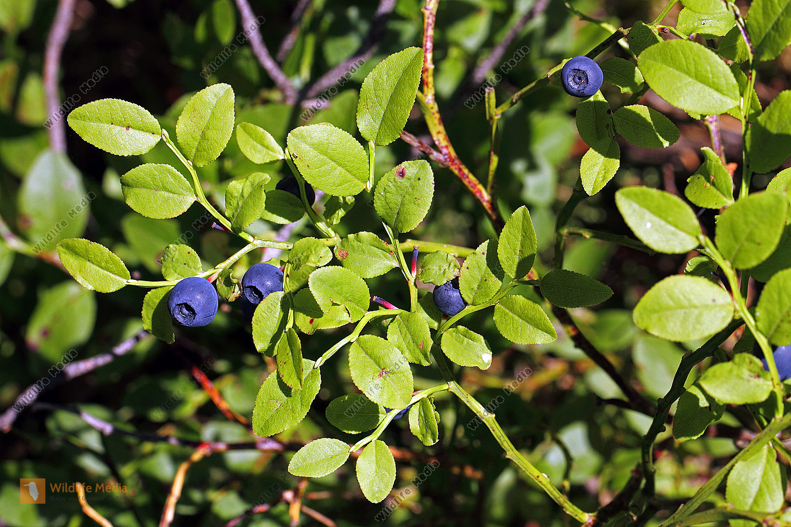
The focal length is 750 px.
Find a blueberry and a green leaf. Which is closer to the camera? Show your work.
Blueberry: pixel (193, 302), depth ≈ 13.7 cm
Green leaf: pixel (683, 309), depth ≈ 11.0 cm
Comparison: 11.0 < 13.7
Closer to the camera: green leaf
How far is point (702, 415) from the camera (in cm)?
13.4
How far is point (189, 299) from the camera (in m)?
0.137
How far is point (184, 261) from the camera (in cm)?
14.4
